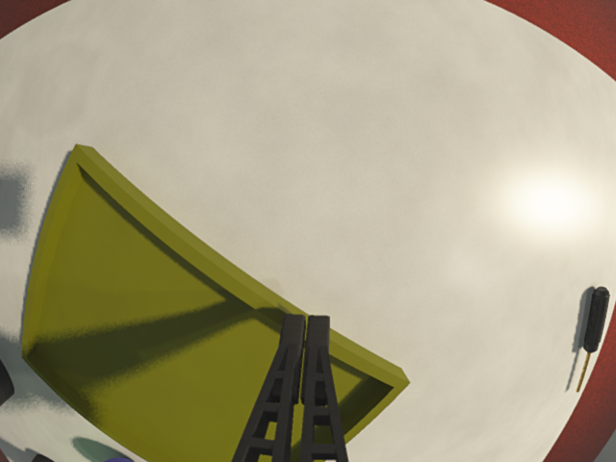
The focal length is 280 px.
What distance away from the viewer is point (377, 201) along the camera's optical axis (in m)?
0.120

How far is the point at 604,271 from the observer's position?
13.5cm

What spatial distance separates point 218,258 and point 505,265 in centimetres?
14.6

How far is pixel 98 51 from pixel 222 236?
0.417 ft

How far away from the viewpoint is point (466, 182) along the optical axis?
4.72 inches

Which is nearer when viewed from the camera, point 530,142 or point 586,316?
point 530,142

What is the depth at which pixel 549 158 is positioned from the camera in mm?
120

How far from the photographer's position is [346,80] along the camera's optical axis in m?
0.112

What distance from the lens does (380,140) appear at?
0.116 meters

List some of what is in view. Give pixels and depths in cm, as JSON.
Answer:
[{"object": "screwdriver", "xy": [595, 326], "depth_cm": 12.9}, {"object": "tray", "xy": [166, 327], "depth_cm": 12.0}]

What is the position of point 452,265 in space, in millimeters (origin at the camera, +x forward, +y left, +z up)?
(125, -71, -17)

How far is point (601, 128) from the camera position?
11.9 centimetres

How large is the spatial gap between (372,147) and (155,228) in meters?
0.097

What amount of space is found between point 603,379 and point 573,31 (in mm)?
2635

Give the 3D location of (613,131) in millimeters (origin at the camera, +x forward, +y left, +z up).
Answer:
(119, -244, 83)

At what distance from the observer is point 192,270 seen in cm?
11.7
